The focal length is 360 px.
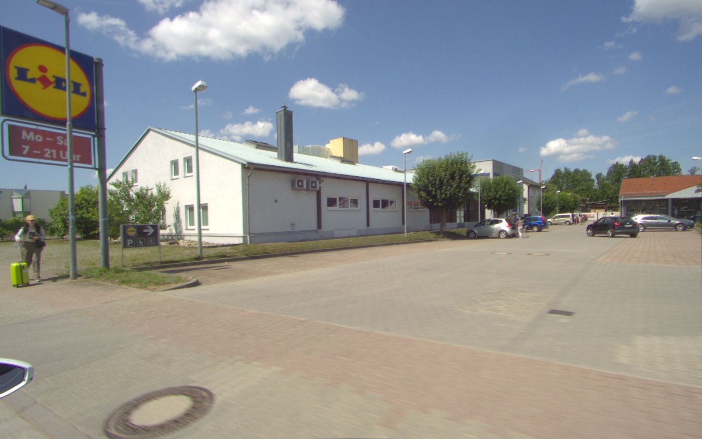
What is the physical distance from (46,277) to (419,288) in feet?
31.1

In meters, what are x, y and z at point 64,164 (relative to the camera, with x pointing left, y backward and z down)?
(7.37, -9.23, -1.53)

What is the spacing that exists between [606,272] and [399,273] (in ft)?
16.4

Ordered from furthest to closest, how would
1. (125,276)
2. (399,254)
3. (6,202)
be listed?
1. (6,202)
2. (399,254)
3. (125,276)

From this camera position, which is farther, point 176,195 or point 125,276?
point 176,195

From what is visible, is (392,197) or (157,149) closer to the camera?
(157,149)

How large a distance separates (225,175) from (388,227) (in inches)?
528

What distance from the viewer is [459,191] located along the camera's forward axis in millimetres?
27080

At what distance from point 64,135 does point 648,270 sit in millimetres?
15186

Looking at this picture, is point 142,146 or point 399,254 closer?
point 399,254

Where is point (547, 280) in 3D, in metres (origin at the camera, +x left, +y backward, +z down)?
(-4.47, -8.18, 1.18)

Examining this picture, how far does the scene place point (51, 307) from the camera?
6257 mm

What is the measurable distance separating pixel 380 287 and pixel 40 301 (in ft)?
21.0

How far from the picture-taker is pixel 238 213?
18098 millimetres

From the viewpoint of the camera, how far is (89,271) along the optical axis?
383 inches

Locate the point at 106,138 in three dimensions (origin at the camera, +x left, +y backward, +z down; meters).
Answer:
(6.86, -10.06, -2.37)

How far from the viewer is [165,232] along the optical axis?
909 inches

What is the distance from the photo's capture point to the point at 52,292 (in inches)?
289

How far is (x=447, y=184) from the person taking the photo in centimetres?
2741

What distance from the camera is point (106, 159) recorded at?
10.1 m

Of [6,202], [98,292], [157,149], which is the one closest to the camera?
[98,292]

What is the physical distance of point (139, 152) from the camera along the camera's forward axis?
2538cm

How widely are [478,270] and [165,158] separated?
20.9 m
